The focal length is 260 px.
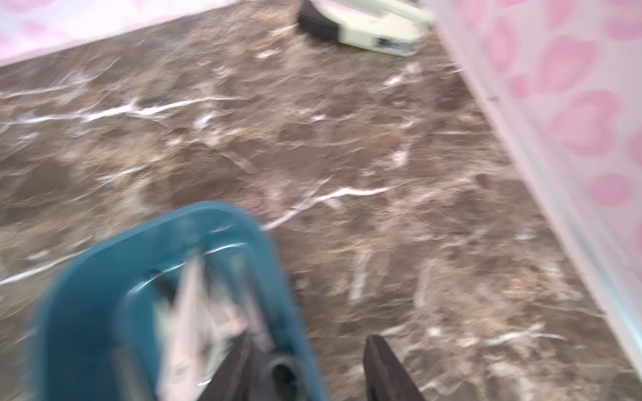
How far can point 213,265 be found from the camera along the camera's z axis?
0.232 metres

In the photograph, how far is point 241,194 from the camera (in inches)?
10.29

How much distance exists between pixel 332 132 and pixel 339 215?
88 millimetres

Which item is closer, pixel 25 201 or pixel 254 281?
pixel 254 281

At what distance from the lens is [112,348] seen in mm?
199

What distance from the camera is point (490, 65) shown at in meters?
0.377

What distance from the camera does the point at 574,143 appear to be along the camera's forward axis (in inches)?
12.25

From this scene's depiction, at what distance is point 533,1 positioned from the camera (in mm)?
315

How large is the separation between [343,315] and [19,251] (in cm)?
32.2

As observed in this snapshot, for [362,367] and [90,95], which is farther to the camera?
[90,95]

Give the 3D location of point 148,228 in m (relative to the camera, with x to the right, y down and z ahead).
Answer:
(-0.124, 0.019, 0.180)

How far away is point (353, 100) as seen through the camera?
0.982 ft

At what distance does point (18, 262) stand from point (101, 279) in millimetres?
136

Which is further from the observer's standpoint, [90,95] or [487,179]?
[90,95]

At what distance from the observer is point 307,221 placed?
0.825ft

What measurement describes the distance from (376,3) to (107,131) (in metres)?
0.337

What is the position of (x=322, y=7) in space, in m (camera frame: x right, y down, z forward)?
(0.001, -0.208, 0.309)

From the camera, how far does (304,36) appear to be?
13.11 inches

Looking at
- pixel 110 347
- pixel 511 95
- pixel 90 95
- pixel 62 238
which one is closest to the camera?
pixel 110 347

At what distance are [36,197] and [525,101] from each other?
1.898 feet

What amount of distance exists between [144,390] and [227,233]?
0.127m

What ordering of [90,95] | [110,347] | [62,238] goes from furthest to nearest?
1. [90,95]
2. [62,238]
3. [110,347]

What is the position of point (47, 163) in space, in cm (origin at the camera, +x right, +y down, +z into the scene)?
(-30.7, -3.8, 27.4)
